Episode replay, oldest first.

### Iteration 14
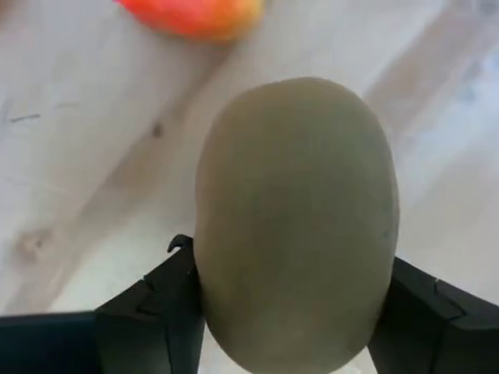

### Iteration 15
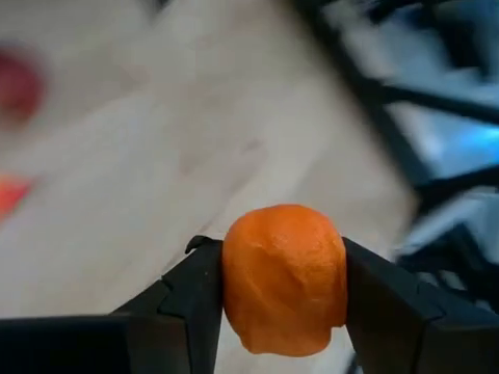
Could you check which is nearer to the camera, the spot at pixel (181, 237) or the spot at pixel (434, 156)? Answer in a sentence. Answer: Between the spot at pixel (181, 237) and the spot at pixel (434, 156), the lens is nearest to the spot at pixel (181, 237).
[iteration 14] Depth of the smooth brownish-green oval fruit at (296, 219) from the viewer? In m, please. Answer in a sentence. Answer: The distance between the lens and the smooth brownish-green oval fruit at (296, 219) is 0.066 meters.
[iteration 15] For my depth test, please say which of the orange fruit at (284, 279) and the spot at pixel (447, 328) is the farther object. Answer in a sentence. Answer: Out of the orange fruit at (284, 279) and the spot at pixel (447, 328), the one further from the camera is the orange fruit at (284, 279).
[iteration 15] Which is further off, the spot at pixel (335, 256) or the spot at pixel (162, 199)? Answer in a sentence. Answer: For the spot at pixel (335, 256) versus the spot at pixel (162, 199), the deeper object is the spot at pixel (162, 199).
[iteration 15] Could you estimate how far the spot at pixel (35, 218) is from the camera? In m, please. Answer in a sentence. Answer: From where the picture was taken, the spot at pixel (35, 218) is about 0.238 meters away.
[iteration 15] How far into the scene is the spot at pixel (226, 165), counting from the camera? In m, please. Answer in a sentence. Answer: Seen from the camera, the spot at pixel (226, 165) lies at a depth of 0.349 meters.
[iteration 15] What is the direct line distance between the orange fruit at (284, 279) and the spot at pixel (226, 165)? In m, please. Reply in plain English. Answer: Straight-line distance, the orange fruit at (284, 279) to the spot at pixel (226, 165): 0.270 meters.
